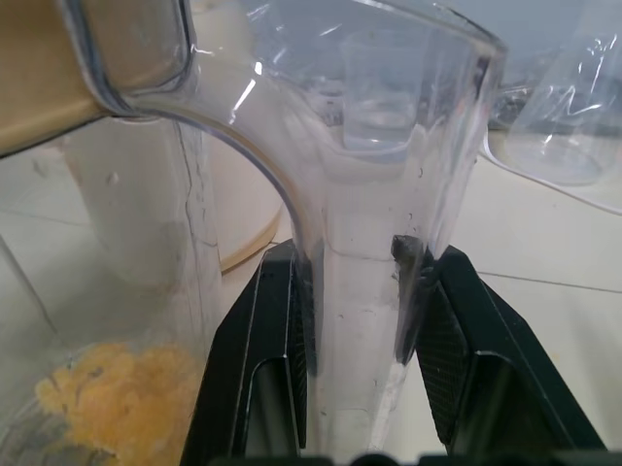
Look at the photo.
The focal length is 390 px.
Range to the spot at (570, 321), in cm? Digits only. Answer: 22.8
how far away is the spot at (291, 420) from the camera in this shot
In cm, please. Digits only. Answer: 6.5
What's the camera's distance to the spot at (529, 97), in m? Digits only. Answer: 0.354
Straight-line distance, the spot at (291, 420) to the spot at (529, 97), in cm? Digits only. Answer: 39.1
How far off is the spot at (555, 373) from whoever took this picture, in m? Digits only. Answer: 0.060
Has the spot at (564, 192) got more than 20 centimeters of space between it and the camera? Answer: yes
